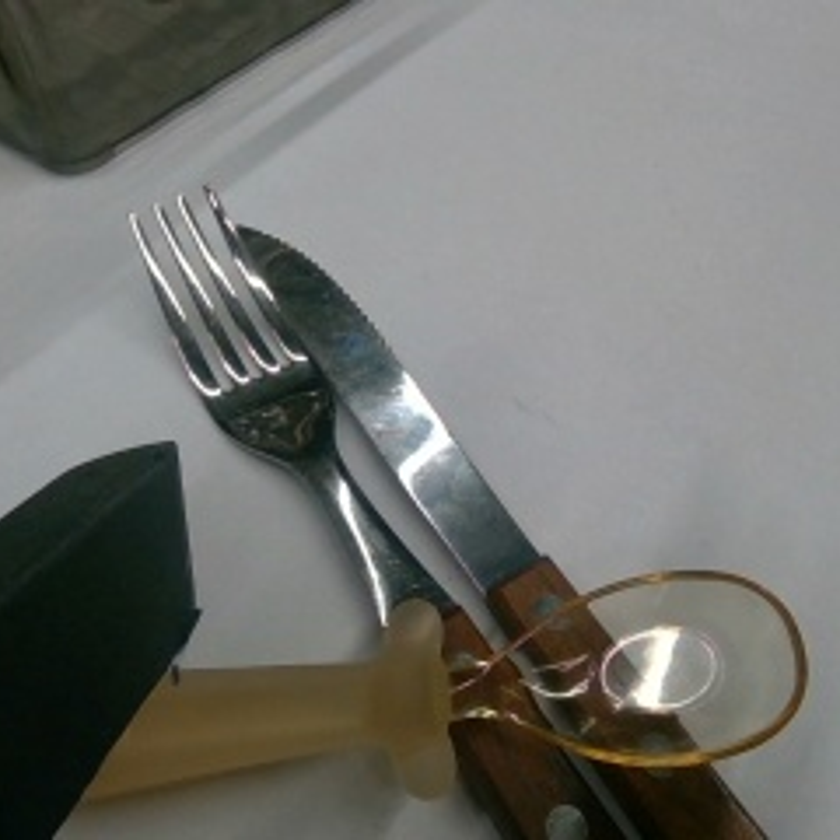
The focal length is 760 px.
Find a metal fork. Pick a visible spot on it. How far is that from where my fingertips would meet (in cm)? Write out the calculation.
Where the fingertips would meet: pixel (541, 471), depth: about 11.4 cm
Metal fork: pixel (257, 379), depth: about 15.5 cm
Ahead = object depth - fingertip depth = 15.5 - 11.4 = 4.1 cm
Right of the fingertips: about -5.4 cm
Down from the fingertips: about -1.6 cm
Total distance = sqrt(ahead^2 + right^2 + down^2) = sqrt(4.1^2 + (-5.4)^2 + (-1.6)^2) = 7.0 cm
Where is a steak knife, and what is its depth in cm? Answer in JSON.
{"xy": [680, 803], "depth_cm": 10.8}
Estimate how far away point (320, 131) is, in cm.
21.2
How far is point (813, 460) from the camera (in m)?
0.16
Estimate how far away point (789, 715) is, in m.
0.12
